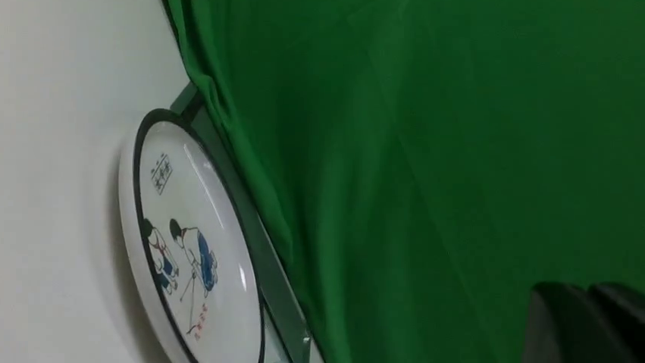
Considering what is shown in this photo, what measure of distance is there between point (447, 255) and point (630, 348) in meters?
0.619

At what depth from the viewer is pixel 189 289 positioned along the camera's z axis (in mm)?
451

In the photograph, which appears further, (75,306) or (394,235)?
(394,235)

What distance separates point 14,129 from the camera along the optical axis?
32.7 cm

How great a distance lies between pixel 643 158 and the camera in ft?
2.180

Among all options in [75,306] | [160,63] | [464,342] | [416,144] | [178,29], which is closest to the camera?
[75,306]

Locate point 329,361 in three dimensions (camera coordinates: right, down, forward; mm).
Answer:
(7, 195, 748)

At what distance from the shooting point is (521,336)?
0.746 m

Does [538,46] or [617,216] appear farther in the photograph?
[617,216]

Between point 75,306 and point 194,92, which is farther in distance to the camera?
point 194,92

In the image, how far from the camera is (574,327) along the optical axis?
0.333ft

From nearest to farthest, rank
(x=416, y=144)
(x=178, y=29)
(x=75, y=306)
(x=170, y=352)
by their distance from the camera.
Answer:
(x=75, y=306)
(x=170, y=352)
(x=178, y=29)
(x=416, y=144)

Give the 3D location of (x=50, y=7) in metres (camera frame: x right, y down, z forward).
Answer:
(-0.161, -0.103, 0.404)

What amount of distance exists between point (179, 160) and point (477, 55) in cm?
29.9

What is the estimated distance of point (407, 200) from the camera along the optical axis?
0.683 m

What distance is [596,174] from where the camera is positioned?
672 millimetres

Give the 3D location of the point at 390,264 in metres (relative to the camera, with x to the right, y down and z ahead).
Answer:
(0.071, 0.086, 0.711)

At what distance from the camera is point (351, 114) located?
0.648 metres

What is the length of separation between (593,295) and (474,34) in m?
0.541

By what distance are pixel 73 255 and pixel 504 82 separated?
1.431 ft

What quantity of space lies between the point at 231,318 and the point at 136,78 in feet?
0.618

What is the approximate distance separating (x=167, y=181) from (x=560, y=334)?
396mm

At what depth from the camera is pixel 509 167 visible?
0.671 m
